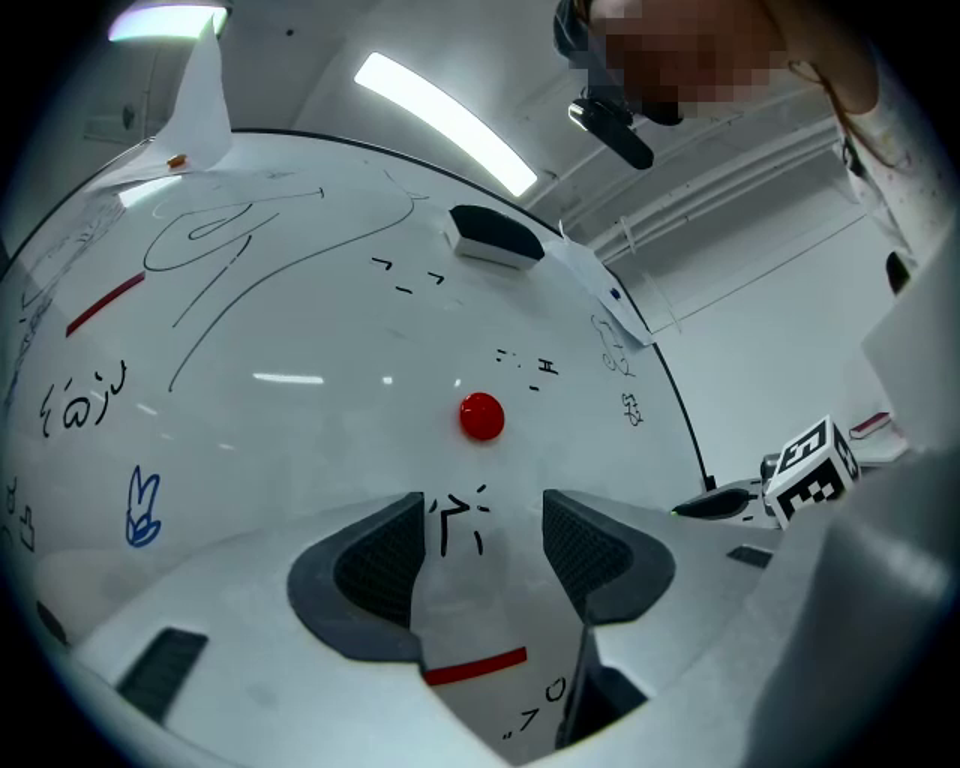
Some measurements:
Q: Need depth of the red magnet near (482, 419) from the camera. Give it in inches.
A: around 5.3 in
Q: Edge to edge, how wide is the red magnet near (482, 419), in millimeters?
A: around 28 mm
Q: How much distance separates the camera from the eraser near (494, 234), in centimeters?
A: around 21.0 cm
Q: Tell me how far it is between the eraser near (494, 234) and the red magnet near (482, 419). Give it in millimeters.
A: around 192 mm
